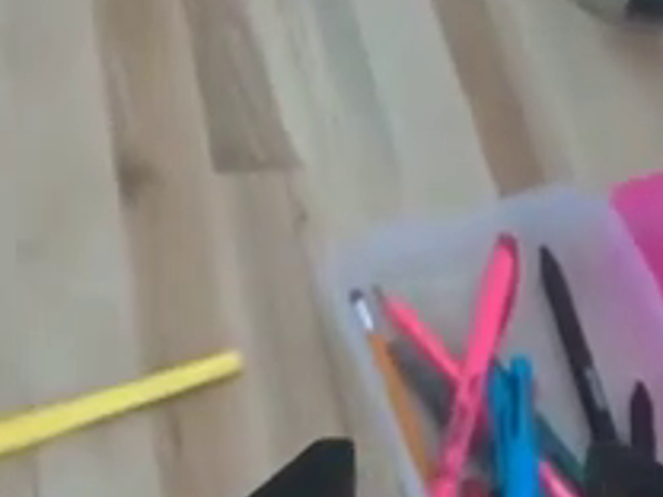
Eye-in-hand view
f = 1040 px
Tell me: point x=438, y=138 or point x=113, y=463, which is nearer the camera?

point x=113, y=463

Tell me: point x=635, y=205 or point x=208, y=457, which is nearer the camera?

point x=208, y=457

Estimate the true distance between point x=39, y=339 and point x=438, y=138. Give it in cm. Digits only.

21.2

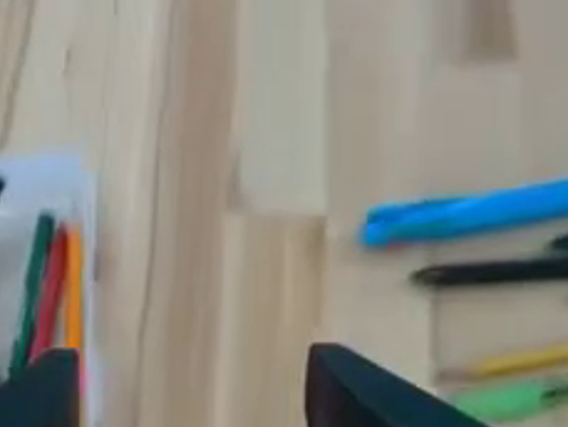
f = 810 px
Tell me: point x=254, y=289 or point x=529, y=33, which is nearer the camera?

point x=254, y=289

Estimate the true distance between point x=53, y=328 and point x=529, y=33. Give it in cm. Digits only.

26.3

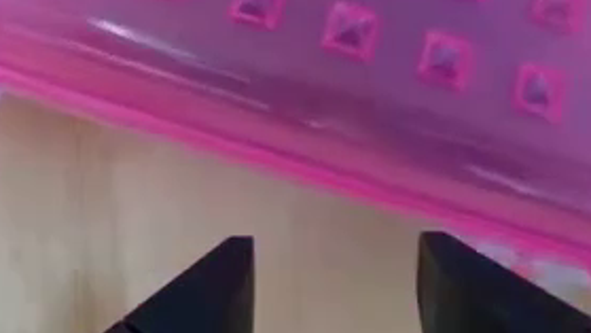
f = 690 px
Tell me: point x=212, y=11 or point x=397, y=268, which is nearer the camera?

point x=212, y=11

Estimate the true distance between point x=47, y=304 and point x=397, y=268. Give it in cm. Digits only.

8.8

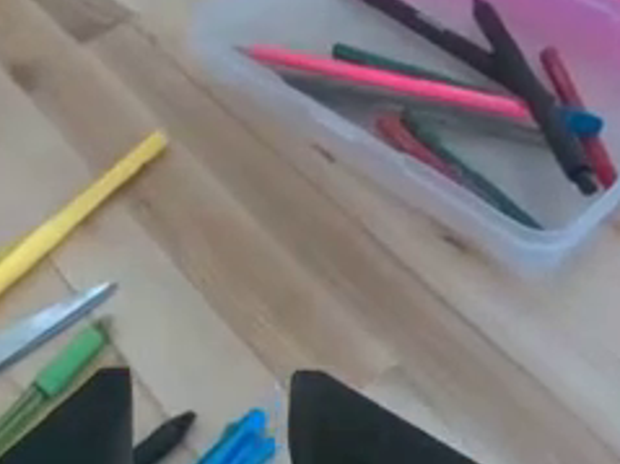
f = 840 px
Tell me: point x=460, y=348 or point x=603, y=66, which is nearer the camera?

point x=460, y=348

Estimate the true distance between point x=460, y=348 and point x=592, y=439. Give it in cm. Digits only.

5.7

